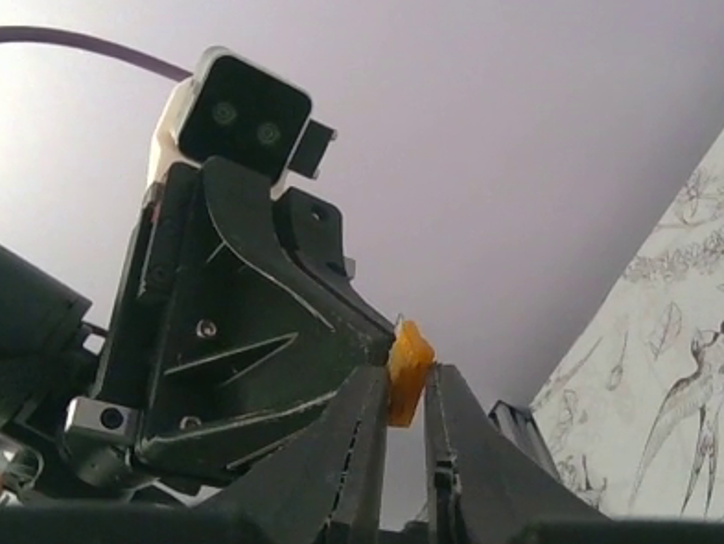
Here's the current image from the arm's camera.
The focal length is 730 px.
Prompt: depth of the spot at 378,157
(in mm) A rough figure will do. Don't use digits.
Response: six hundred seventy-one millimetres

Prompt: Need to know how much deeper the spot at 59,415 is than the spot at 330,301. (in mm) A rough figure will do. Don't use digits.
Response: ninety-eight millimetres

Prompt: Which one is less deep in the scene, the spot at 216,463 or the spot at 548,259?
Response: the spot at 216,463

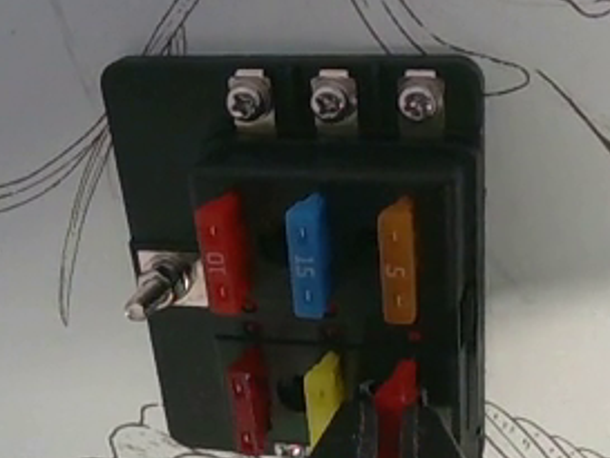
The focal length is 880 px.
Prompt: depth of the spot at 365,117
(in mm) A rough figure will do. Don't use digits.
Response: one hundred fifty-two millimetres

Prompt: Which one is less deep in the scene, the spot at 313,260 or the spot at 561,436?
Response: the spot at 313,260

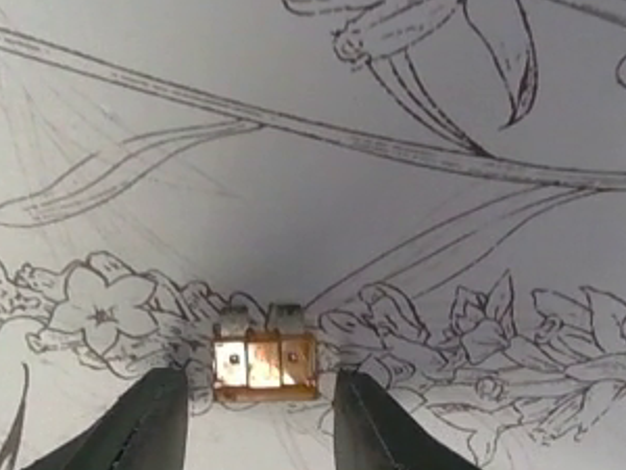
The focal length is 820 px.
Prompt: depth of the spot at 324,299
(in mm) A rough figure will do. Don't use digits.
Response: one hundred forty-two millimetres

Prompt: Which one is less deep in the scene, the spot at 503,65 or the spot at 437,385?
Response: the spot at 503,65

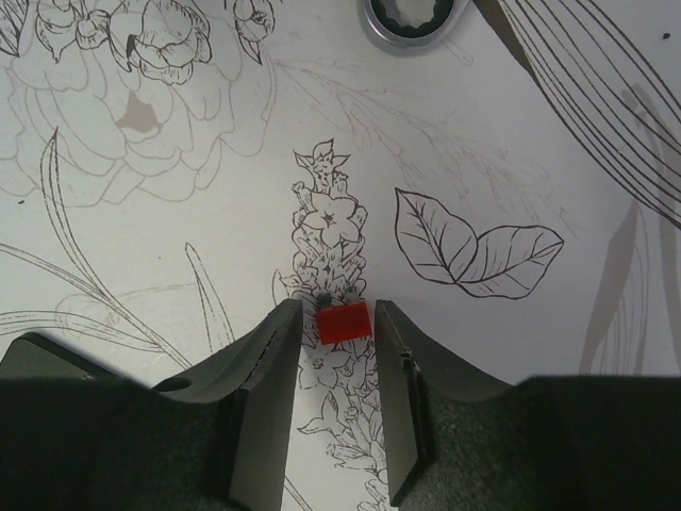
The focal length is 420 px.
Prompt: depth of the spot at 644,37
(in mm) A rough figure will do. Don't use digits.
Response: one hundred forty-three millimetres

Prompt: Which one is less deep in the scene, the spot at 438,73 or the spot at 555,472?
Response: the spot at 555,472

